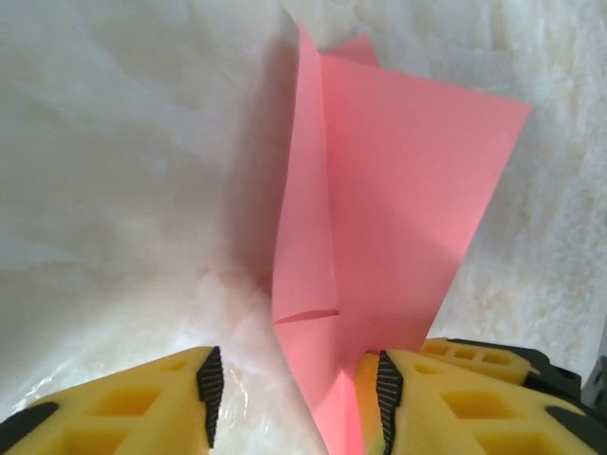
Camera view: the paper at pixel <399, 156> left or right of the gripper? Return JSON.
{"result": "right"}
